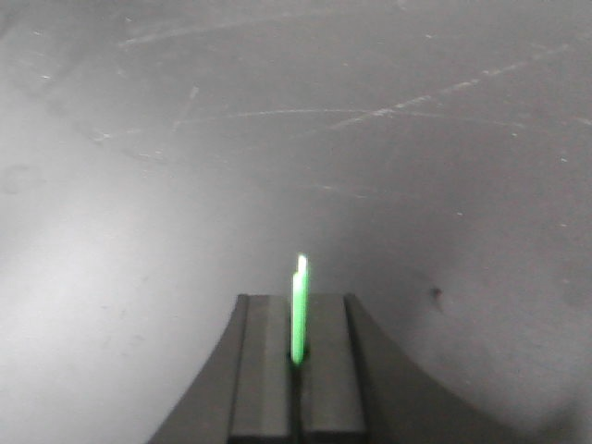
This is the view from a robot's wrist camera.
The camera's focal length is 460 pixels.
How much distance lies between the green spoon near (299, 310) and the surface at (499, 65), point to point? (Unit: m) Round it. 0.16
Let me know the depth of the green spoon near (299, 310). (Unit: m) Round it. 0.10
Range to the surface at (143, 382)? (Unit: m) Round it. 0.18
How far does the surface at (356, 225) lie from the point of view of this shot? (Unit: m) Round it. 0.19
